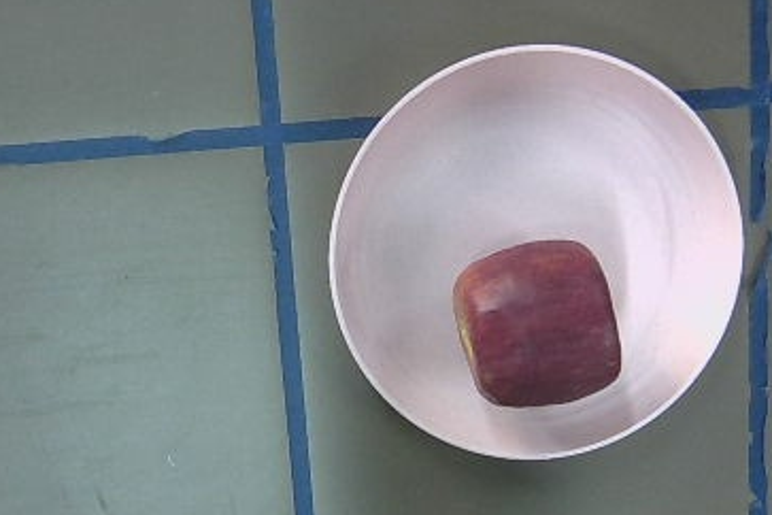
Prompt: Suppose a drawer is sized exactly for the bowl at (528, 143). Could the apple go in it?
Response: Yes.

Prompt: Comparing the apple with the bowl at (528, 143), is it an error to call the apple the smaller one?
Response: No.

